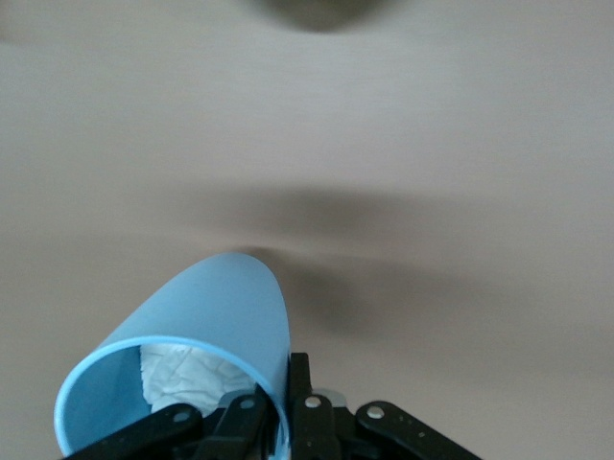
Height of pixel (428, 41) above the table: 0.0 cm
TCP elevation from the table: 10.8 cm
